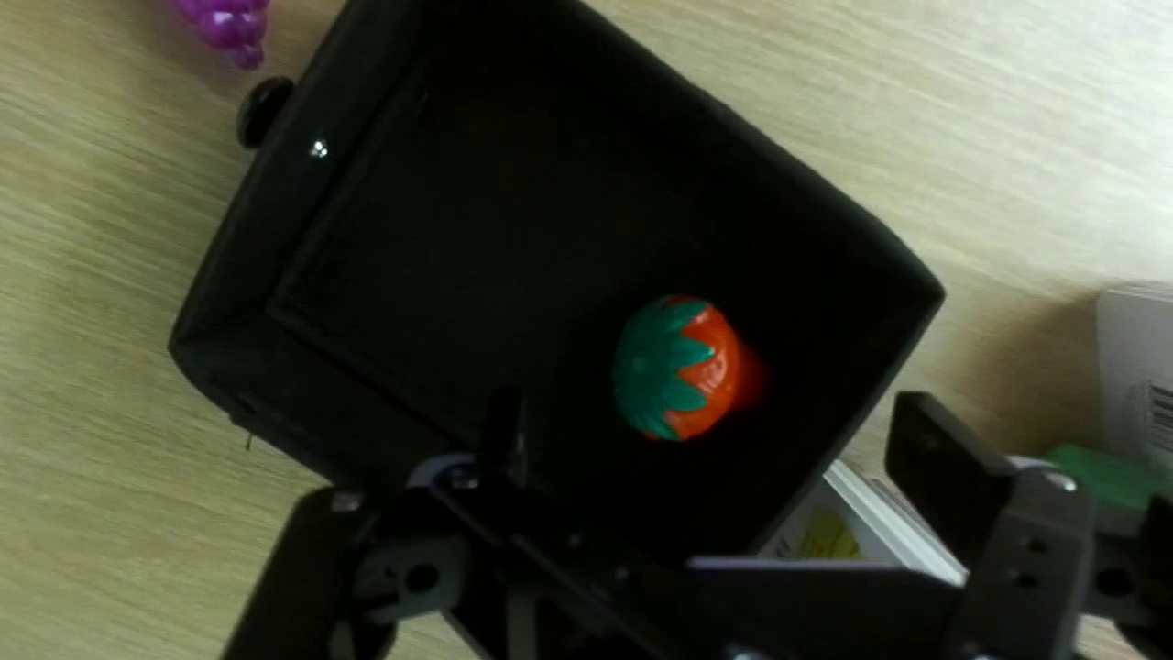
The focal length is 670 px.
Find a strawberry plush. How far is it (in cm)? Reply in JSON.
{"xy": [678, 371], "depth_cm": 20.0}
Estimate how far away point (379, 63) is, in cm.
19.7
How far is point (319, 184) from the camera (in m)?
0.217
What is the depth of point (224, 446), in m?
0.258
